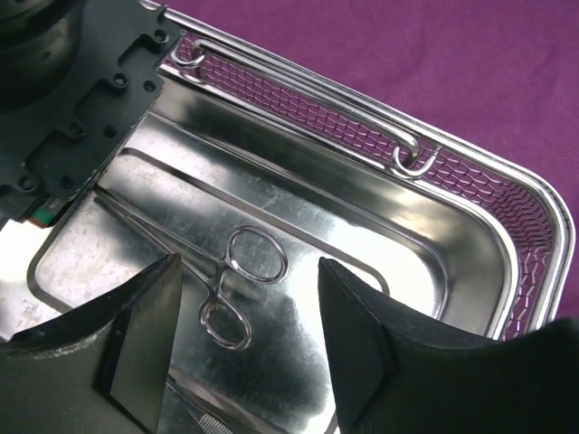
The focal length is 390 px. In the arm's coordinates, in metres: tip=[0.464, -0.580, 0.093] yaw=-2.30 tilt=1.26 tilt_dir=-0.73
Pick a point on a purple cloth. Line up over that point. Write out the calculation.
Purple cloth: at (512, 71)
Where the gripper would land: (252, 295)
Offset right in the image ≈ 0.166 m
Offset up in the image ≈ 0.139 m
Image right, in the arm's axes = (cos(yaw), sin(yaw)) = (cos(-2.30), sin(-2.30)) = (-0.666, -0.746)
Image up, in the arm's axes = (-sin(yaw), cos(yaw)) = (0.746, -0.666)
Move = offset right * image right + offset up * image up = 0.166 * (-0.666, -0.746) + 0.139 * (0.746, -0.666) = (-0.007, -0.216) m
Goal = tip + move = (0.464, -0.580) + (-0.007, -0.216) = (0.457, -0.796) m
Length of the move = sqrt((-0.007)^2 + (-0.216)^2) = 0.216 m
Lined up before the move (within 0.02 m)? 0.216 >= 0.02, so no
